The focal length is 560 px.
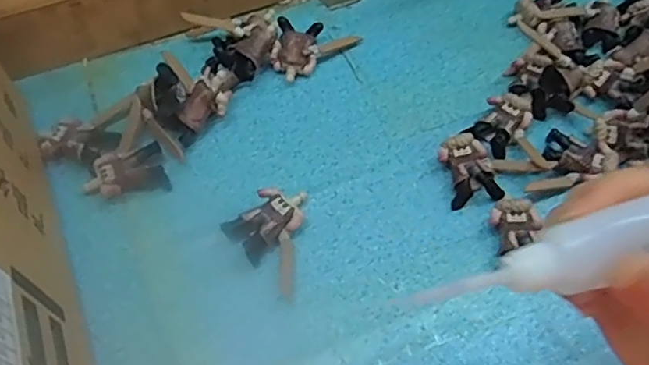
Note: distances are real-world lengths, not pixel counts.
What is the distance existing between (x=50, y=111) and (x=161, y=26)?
121 millimetres

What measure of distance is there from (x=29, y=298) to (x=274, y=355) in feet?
0.47

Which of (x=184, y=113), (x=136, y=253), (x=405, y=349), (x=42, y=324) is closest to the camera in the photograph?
(x=42, y=324)

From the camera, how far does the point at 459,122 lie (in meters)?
0.45

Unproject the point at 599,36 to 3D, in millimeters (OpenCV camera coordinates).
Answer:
(238, -127, 486)

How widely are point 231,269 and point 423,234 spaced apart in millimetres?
134

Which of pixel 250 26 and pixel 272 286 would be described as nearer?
pixel 272 286

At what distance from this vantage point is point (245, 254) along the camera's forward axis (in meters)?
0.38

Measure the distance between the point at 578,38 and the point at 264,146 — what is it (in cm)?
28.8

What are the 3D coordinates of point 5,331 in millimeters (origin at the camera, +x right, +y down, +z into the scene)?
(-130, 60, 228)

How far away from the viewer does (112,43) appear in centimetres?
49.0

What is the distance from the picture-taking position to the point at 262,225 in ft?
1.23

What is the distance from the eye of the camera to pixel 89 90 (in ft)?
1.54

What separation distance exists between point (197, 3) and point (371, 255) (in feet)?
0.91

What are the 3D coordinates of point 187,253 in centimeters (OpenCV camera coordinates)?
(-9.4, 4.8, 38.4)

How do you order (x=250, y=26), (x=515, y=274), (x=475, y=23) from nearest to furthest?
(x=515, y=274)
(x=250, y=26)
(x=475, y=23)

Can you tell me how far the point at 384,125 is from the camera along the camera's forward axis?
44.7 centimetres

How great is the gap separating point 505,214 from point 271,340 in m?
0.18

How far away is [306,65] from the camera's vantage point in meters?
0.47

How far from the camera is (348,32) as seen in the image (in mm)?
506

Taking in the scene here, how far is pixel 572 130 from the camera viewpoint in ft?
1.46

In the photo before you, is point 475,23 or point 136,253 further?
point 475,23

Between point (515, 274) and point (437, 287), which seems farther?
point (437, 287)
